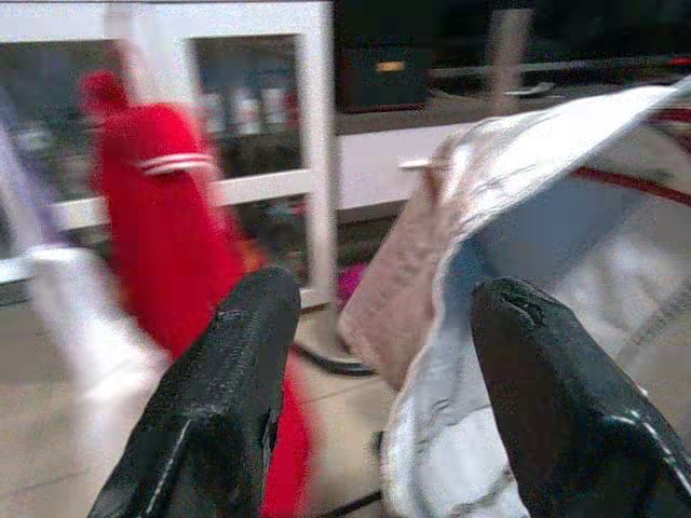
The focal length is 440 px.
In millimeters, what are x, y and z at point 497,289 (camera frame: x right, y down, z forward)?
(30, 5, 88)

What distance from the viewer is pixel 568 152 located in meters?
0.21

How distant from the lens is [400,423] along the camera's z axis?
0.25m

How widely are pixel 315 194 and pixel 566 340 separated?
1.03 m

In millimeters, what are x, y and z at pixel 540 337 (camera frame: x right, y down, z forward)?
(31, 12, 71)

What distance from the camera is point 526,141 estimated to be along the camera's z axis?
0.22 meters

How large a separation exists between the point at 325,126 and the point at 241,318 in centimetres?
98.8

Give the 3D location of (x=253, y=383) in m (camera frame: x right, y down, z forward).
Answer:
(-0.014, 0.017, 0.063)

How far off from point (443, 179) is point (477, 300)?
0.19 meters

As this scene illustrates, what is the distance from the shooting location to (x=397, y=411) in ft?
0.81

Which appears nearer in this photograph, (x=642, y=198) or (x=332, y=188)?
(x=642, y=198)

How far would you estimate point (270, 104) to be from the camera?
3.152 ft

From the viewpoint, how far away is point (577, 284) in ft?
1.02

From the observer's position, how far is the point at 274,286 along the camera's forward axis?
0.269 feet

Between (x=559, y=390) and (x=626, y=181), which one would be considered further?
(x=626, y=181)

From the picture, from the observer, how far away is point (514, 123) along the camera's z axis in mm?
246

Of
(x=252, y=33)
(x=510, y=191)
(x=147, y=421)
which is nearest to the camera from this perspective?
(x=147, y=421)

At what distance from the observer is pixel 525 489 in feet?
0.24

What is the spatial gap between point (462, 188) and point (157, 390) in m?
0.20

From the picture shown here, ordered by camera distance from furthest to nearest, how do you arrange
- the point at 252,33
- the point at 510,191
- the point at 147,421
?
the point at 252,33
the point at 510,191
the point at 147,421

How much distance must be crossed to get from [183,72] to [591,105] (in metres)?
0.85

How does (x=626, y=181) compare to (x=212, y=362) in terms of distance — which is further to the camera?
(x=626, y=181)

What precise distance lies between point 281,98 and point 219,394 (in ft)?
3.26
